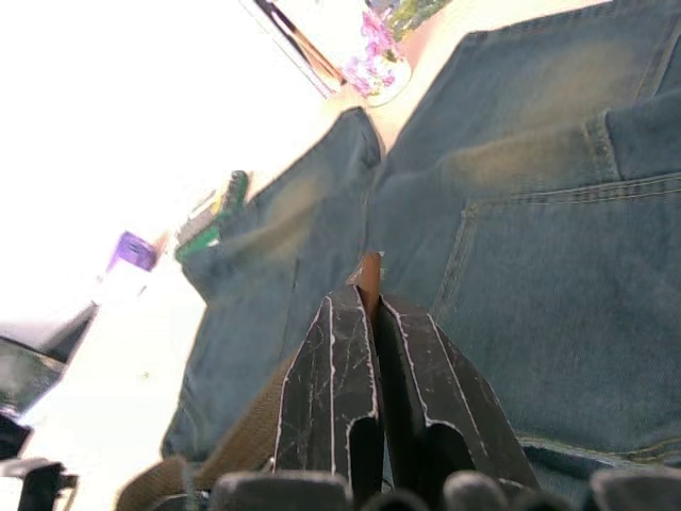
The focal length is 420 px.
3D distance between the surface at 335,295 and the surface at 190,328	17.7 inches
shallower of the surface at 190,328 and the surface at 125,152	The surface at 190,328
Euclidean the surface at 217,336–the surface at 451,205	10.6 inches
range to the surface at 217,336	16.8 inches
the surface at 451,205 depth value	11.3 inches
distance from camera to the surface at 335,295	3.4 inches
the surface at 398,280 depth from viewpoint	11.4 inches
